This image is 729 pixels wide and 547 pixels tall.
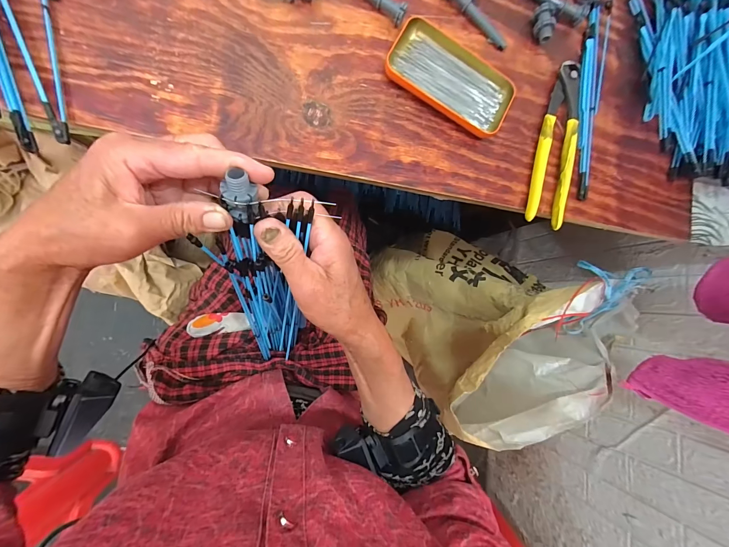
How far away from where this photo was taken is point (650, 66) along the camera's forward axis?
424 millimetres

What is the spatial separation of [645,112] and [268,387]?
0.623m

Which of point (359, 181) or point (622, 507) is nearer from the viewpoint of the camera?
point (359, 181)

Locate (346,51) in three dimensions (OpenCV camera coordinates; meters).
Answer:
(-0.019, -0.241, 0.350)

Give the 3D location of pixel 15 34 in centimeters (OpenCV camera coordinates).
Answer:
(-29.6, -20.3, 27.3)

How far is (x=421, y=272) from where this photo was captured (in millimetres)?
780

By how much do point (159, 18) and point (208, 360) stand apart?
380 mm

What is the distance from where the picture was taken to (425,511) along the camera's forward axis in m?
0.281

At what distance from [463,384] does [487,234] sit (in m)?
0.728

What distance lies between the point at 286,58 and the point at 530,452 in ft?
3.860

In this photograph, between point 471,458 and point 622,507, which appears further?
point 471,458

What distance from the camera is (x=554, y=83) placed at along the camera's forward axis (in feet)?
1.345

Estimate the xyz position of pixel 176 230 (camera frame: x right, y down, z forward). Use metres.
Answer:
(-0.121, -0.028, 0.207)

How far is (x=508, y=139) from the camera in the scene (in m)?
0.390

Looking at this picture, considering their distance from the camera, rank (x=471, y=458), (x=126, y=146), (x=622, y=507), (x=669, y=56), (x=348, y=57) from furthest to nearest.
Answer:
(x=471, y=458) > (x=622, y=507) > (x=669, y=56) > (x=348, y=57) > (x=126, y=146)

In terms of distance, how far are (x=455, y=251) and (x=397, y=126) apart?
55.8cm

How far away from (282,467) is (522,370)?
20.60 inches

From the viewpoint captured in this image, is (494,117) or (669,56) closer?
(494,117)

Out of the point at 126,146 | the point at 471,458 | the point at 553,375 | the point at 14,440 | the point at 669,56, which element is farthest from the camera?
the point at 471,458

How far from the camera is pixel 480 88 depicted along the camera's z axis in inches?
14.81

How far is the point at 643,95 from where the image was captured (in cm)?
43.8

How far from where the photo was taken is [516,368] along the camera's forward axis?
0.631 meters

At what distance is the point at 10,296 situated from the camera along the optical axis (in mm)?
199
